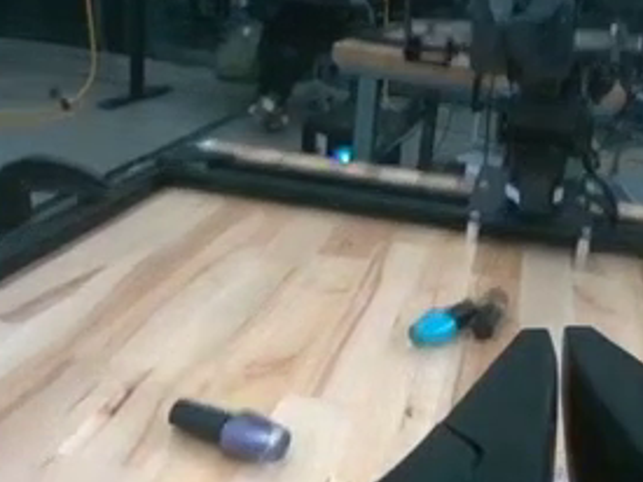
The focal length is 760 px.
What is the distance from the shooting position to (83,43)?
4891 millimetres

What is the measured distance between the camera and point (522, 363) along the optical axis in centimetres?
9.1

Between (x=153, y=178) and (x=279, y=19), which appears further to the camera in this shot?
(x=279, y=19)

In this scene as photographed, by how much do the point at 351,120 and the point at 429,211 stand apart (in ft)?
6.611

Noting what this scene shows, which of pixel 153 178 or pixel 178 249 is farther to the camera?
pixel 153 178

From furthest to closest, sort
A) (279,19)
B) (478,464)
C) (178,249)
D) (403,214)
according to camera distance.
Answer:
(279,19) → (403,214) → (178,249) → (478,464)

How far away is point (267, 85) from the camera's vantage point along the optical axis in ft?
14.674

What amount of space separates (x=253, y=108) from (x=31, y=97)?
1.231 m

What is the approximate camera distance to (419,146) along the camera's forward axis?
103.10 inches

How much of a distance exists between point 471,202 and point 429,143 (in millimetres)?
1785

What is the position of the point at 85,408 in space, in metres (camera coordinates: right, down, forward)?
(-0.120, 0.088, 0.437)

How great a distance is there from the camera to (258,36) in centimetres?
458.3

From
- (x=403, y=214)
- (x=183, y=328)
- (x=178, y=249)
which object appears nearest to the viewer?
(x=183, y=328)

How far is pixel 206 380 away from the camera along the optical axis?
18.40 inches

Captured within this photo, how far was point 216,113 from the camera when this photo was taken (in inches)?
188.16

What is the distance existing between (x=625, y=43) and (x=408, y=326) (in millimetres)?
274

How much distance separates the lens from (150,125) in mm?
4472

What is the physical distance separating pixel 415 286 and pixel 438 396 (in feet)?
0.537

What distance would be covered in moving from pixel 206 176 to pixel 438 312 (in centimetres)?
35.2

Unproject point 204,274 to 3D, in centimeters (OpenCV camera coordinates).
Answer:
(-8.4, 2.5, 60.8)

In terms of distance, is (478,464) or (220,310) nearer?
(478,464)

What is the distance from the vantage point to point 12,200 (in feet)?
2.287

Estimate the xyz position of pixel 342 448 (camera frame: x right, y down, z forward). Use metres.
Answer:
(0.012, 0.109, 0.407)
